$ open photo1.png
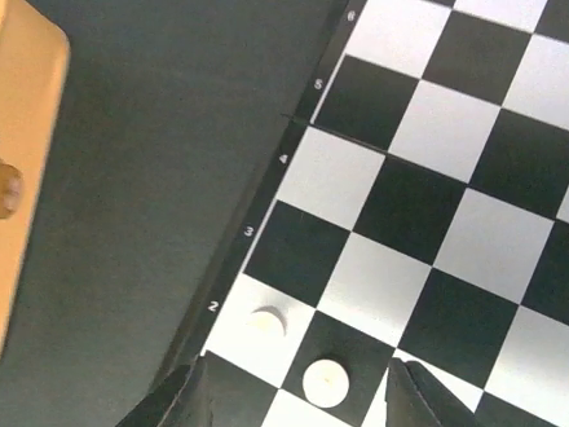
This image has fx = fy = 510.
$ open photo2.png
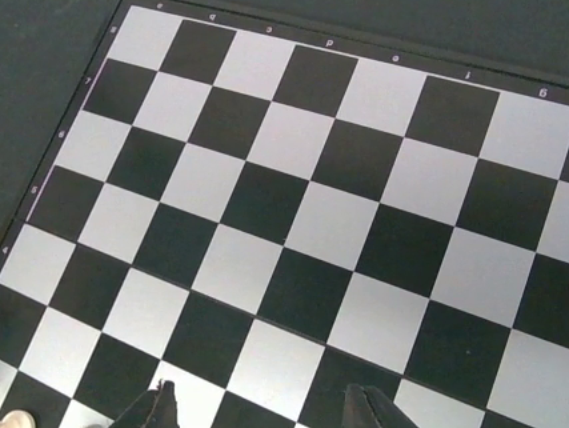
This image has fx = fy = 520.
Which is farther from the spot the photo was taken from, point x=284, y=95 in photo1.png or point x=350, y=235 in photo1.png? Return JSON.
{"value": "point x=284, y=95 in photo1.png"}

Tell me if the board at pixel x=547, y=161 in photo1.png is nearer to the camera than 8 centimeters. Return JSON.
{"value": false}

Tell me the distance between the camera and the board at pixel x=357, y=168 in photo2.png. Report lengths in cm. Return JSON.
{"value_cm": 23.0}

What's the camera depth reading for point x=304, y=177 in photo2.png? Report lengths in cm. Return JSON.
{"value_cm": 23.3}

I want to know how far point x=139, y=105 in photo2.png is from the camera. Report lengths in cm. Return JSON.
{"value_cm": 25.8}

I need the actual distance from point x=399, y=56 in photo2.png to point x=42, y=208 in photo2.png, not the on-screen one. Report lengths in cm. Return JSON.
{"value_cm": 18.5}

